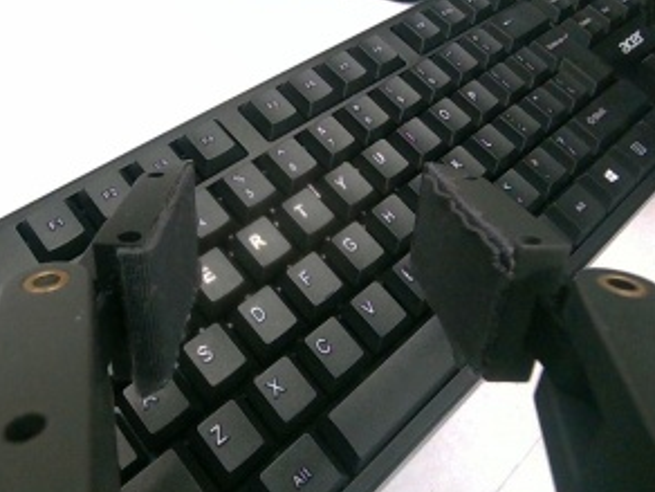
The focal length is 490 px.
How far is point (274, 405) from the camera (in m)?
0.13
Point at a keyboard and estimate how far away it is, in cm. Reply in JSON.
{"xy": [485, 84], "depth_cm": 20.3}
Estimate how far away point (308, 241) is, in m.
0.15
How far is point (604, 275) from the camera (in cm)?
7.5
